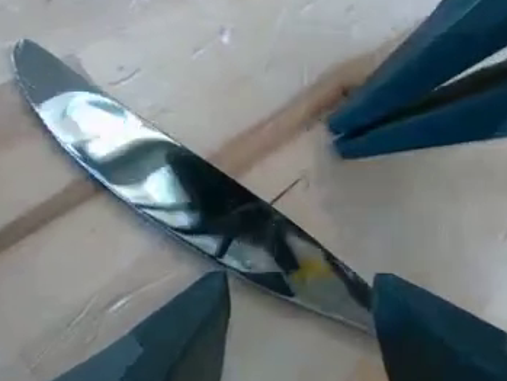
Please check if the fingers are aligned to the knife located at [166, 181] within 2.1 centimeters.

No.

